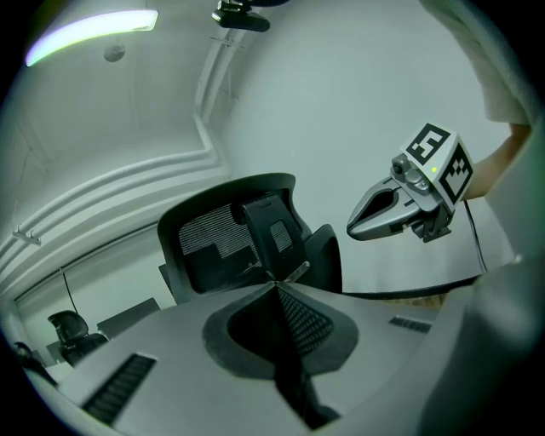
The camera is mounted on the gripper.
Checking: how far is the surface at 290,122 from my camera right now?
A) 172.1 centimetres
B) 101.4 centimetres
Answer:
B)
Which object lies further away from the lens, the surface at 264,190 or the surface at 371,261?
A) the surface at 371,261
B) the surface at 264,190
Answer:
A)
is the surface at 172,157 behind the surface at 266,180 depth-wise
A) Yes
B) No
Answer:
A)
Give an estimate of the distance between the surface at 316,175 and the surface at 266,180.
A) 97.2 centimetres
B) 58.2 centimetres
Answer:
A)
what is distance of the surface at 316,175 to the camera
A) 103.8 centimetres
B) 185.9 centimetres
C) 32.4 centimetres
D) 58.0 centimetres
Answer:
A)
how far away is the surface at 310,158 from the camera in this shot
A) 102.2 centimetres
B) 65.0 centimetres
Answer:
A)
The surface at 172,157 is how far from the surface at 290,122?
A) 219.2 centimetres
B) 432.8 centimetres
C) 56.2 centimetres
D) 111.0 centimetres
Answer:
D)
